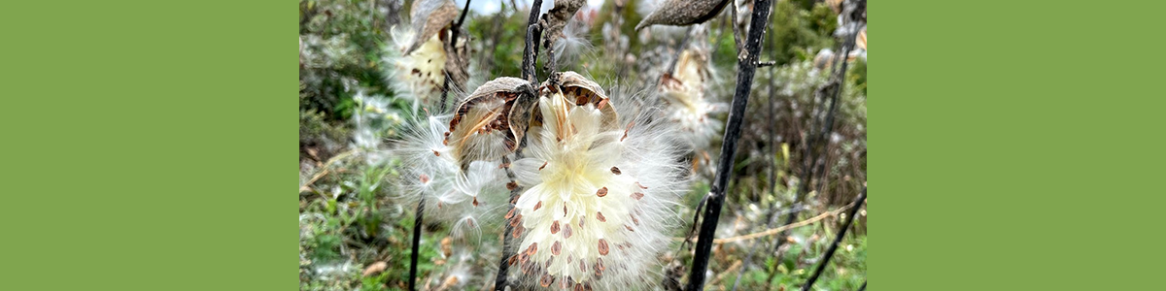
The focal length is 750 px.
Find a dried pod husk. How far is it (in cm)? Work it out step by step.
Pixel: (490, 120)
Edge pixels: (456, 157), (527, 82)
Apparent size = √((527 - 456)² + (157 - 82)²) = 103 px
Actual size ≈ 5.0 cm
Depth = focal length · actual size / apparent size = 750 · 5.0 / 103 = 36.4 cm
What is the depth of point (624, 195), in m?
0.37
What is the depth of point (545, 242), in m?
0.36
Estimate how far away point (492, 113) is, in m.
0.36
